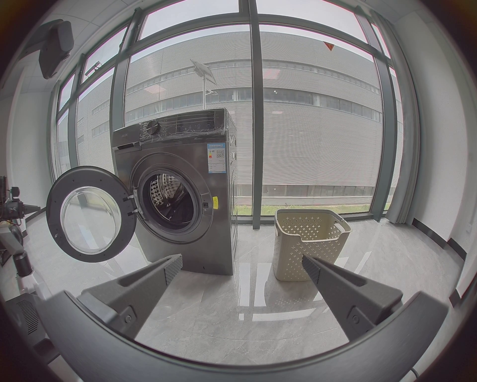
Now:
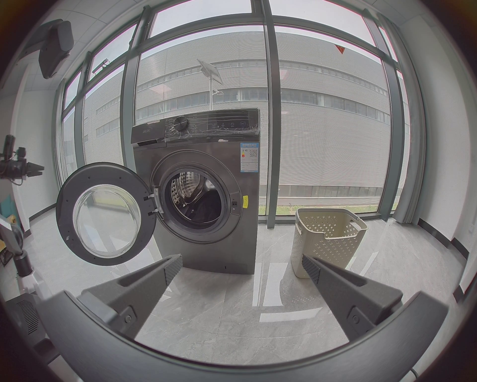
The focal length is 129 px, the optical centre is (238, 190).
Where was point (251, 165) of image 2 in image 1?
[219, 166]
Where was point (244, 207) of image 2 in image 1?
[215, 207]
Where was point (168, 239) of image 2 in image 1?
[149, 239]
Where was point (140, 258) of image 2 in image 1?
[123, 256]
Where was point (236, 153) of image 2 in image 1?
[203, 154]
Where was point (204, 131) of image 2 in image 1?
[173, 133]
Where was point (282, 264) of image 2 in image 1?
[266, 265]
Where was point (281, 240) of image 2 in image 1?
[265, 241]
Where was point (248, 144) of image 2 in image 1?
[215, 144]
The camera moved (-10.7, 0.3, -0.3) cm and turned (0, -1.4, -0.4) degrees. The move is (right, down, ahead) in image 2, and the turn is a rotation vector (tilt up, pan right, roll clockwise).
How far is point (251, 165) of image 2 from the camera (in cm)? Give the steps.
In image 1: (219, 166)
Lens distortion: small
With the camera's turn undone = (219, 166) rotated by (0, 1.4, 0.4) degrees = (222, 166)
Parallax in x = 222 - 251 = -29 px
Pixels from centre = 222 - 238 = -16 px
Depth = (focal length * move right - pixels from centre * move ahead) / parallax = (129 * (-10.7) - (-16) * (-0.3)) / (-29) = (-1380.3 - 4.8) / (-29) = -1385.1 / (-29) = 47.8 cm
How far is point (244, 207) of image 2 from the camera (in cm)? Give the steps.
In image 1: (215, 207)
Lens distortion: small
With the camera's turn undone = (215, 207) rotated by (0, 1.4, 0.4) degrees = (218, 207)
Parallax in x = 218 - 244 = -26 px
Pixels from centre = 218 - 238 = -20 px
Depth = (focal length * move right - pixels from centre * move ahead) / parallax = (129 * (-10.7) - (-20) * (-0.3)) / (-26) = (-1380.3 - 6) / (-26) = -1386.3 / (-26) = 53.3 cm
